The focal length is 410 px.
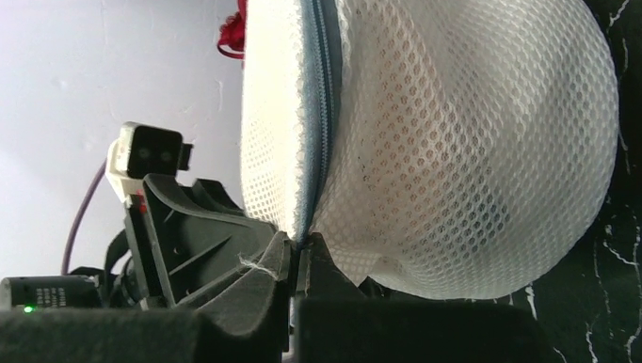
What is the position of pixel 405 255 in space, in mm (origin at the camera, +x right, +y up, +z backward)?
(31, -27, -150)

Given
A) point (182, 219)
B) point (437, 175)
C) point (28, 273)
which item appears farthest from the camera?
point (28, 273)

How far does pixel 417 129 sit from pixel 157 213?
0.656 ft

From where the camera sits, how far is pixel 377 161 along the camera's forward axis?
13.3cm

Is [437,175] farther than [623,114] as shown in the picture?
No

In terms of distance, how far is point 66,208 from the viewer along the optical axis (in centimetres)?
74.0

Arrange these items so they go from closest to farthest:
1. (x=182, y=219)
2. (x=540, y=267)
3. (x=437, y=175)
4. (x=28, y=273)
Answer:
(x=437, y=175) < (x=540, y=267) < (x=182, y=219) < (x=28, y=273)

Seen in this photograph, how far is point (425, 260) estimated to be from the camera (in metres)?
0.151

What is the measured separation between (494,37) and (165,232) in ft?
0.720

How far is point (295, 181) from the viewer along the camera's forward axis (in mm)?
127

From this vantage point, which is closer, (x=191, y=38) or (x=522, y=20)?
(x=522, y=20)

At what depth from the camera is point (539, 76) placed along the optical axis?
0.455ft

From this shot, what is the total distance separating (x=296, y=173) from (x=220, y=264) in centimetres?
14.0

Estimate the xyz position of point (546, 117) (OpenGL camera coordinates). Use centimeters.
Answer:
(7.7, 2.2, -13.9)

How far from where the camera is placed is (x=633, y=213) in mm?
168

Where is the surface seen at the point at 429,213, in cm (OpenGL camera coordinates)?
(3.7, -1.1, -13.8)

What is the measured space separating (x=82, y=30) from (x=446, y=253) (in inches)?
31.52

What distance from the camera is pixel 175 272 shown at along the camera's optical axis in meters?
0.250

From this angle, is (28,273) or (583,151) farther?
(28,273)

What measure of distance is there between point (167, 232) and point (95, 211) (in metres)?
0.578

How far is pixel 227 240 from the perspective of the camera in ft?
0.795

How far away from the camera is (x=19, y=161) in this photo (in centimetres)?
71.7
